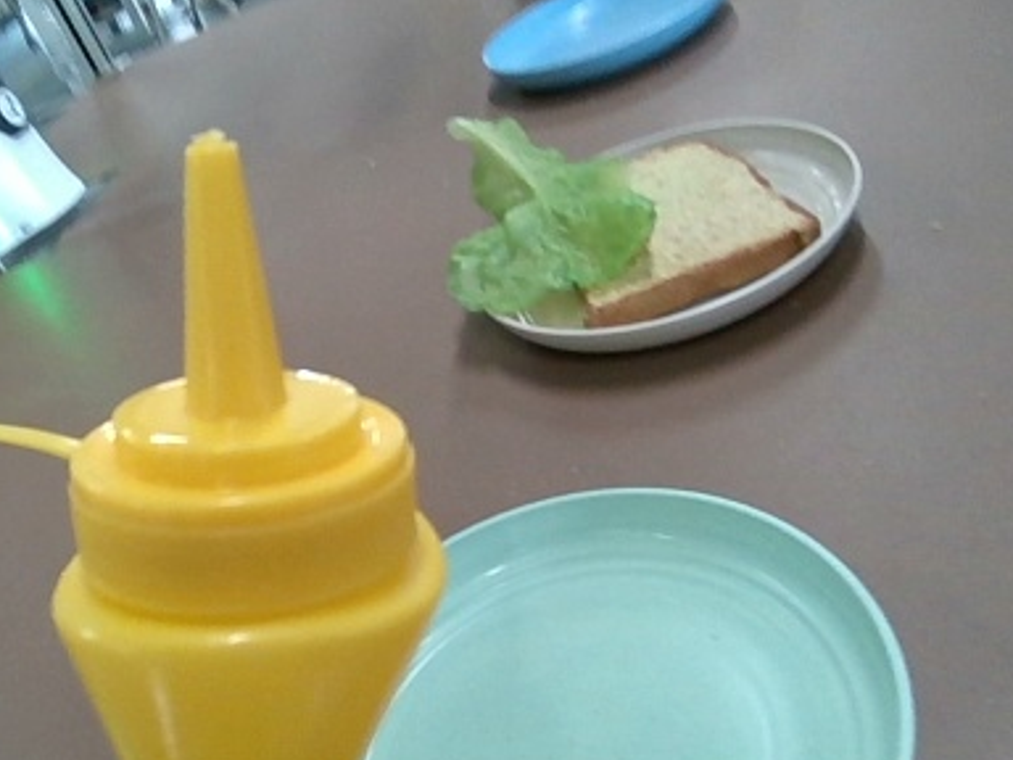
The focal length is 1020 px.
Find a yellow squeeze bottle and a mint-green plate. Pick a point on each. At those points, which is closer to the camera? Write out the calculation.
Yellow squeeze bottle: at (241, 605), depth ≈ 10.1 cm
Mint-green plate: at (647, 737), depth ≈ 32.0 cm
Depths: 10.1 < 32.0
Answer: yellow squeeze bottle
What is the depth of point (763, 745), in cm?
30.0
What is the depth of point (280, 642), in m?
0.100
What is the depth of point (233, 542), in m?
0.099
